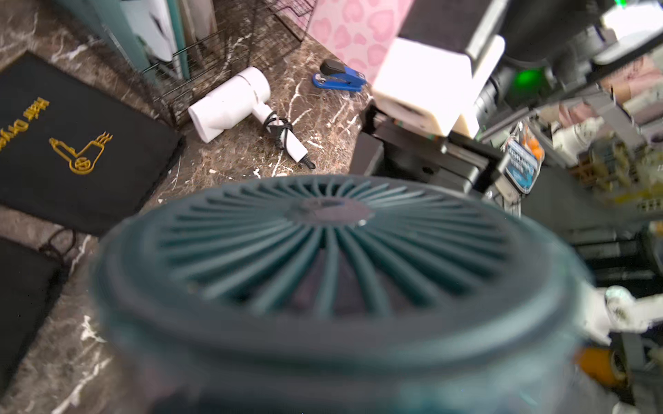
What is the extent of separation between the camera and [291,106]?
55.3cm

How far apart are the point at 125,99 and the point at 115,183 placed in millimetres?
152

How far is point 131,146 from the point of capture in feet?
1.26

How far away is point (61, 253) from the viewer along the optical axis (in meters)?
0.32

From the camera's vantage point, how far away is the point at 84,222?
329 mm

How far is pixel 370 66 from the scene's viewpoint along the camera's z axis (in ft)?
2.37

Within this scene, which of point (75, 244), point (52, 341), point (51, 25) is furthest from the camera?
point (51, 25)

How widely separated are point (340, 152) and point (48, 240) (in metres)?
0.52

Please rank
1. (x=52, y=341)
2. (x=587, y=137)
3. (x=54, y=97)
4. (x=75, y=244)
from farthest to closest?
1. (x=587, y=137)
2. (x=54, y=97)
3. (x=75, y=244)
4. (x=52, y=341)

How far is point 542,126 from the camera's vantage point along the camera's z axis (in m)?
1.06

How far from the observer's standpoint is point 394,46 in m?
0.09

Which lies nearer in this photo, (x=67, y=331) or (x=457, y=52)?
(x=457, y=52)

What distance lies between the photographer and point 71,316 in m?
0.31

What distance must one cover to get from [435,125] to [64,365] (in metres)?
0.48

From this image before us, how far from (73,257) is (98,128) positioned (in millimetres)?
193

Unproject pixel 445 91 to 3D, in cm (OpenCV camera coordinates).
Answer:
(4.3, -3.8, 8.1)

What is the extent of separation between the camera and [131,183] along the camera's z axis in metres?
0.37

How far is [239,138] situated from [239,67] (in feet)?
0.56

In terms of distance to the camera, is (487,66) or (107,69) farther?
(107,69)

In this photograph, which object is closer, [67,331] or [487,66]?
[487,66]

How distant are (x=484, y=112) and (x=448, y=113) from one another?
0.11 meters

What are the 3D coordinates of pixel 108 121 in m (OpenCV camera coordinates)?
(-0.354, -0.131, 0.382)

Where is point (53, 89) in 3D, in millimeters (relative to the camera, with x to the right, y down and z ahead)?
(-421, -171, 360)
